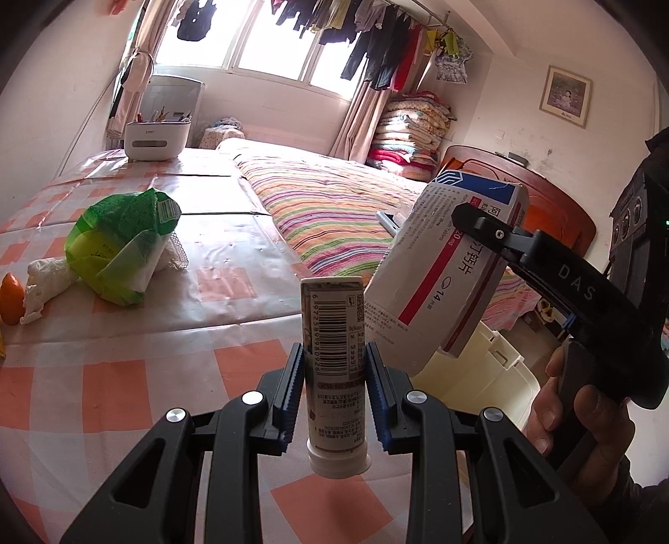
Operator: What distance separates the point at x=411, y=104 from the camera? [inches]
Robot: 85.4
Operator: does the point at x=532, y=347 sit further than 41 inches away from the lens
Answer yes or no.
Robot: Yes
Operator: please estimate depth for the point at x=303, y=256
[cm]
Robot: 39.5
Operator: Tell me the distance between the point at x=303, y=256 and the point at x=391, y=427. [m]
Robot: 0.345
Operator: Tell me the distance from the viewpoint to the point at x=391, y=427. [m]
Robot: 0.067
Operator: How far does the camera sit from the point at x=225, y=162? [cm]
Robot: 66.8
